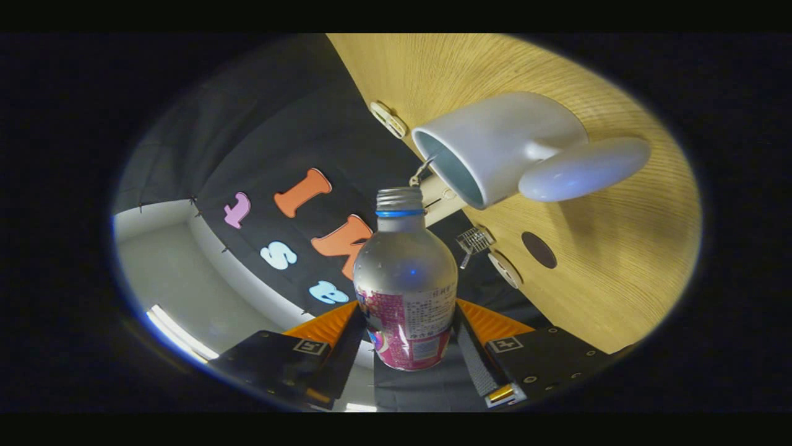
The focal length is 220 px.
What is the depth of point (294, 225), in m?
0.73
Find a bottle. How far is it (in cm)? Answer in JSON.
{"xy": [405, 276], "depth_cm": 9.8}
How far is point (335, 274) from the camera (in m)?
0.83
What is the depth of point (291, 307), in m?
1.08
